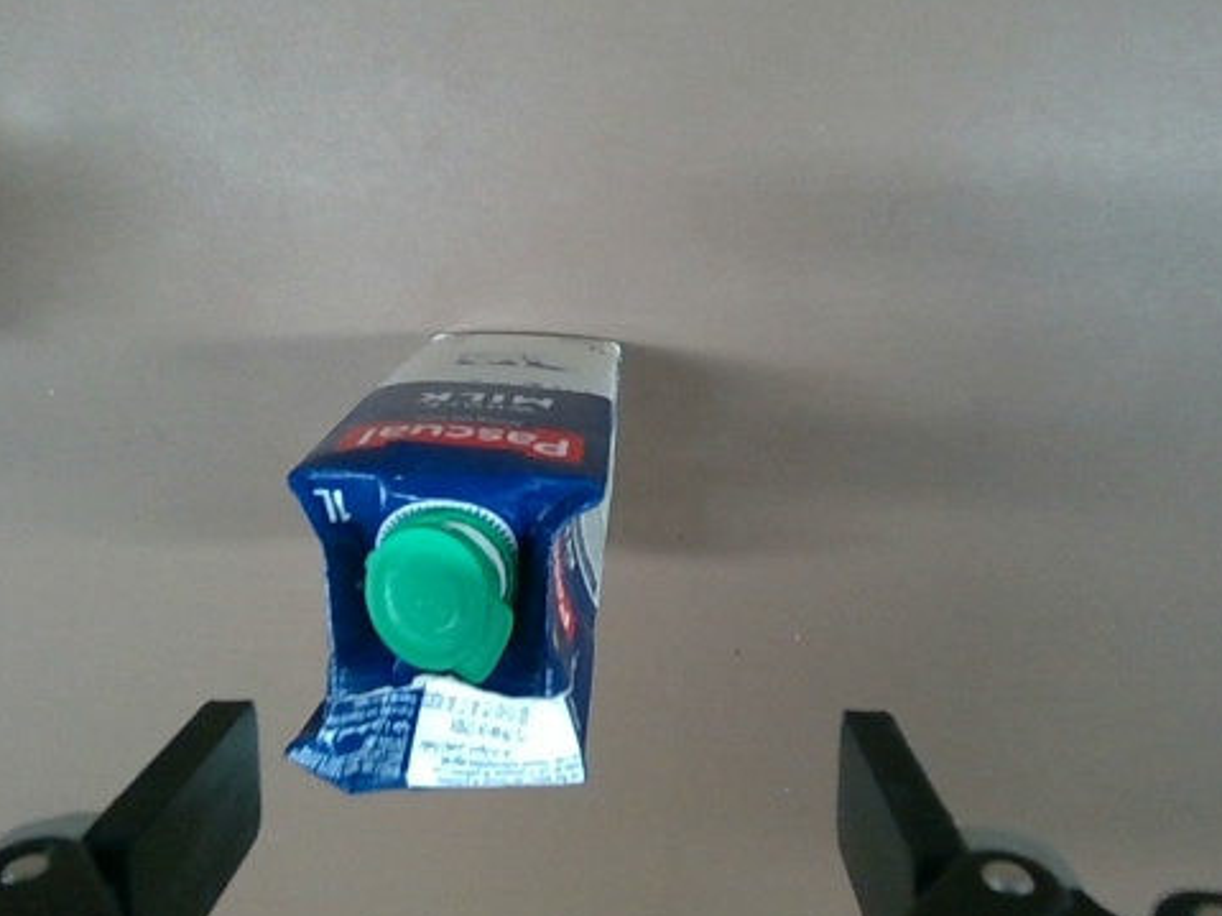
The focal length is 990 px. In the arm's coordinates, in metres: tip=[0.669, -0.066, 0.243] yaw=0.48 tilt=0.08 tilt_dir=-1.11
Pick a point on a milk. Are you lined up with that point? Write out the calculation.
Milk: pixel (460, 572)
Going straight down, the gripper lands at: (564, 646)
Gap right in the image ≈ -0.020 m
Gap up in the image ≈ 0.020 m
Image right, in the arm's axes = (cos(yaw), sin(yaw)) = (cos(0.48), sin(0.48)) = (0.887, 0.462)
Image up, in the arm's axes = (-sin(yaw), cos(yaw)) = (-0.462, 0.887)
Move = gap right * image right + gap up * image up = -0.020 * (0.887, 0.462) + 0.020 * (-0.462, 0.887) = (-0.027, 0.009) m
Target = tip + move = (0.669, -0.066) + (-0.027, 0.009) = (0.642, -0.057) m
Distance to move = sqrt((-0.027)^2 + 0.009^2) = 0.028 m
Lined up (within 0.02 m)? 0.028 >= 0.02, so no
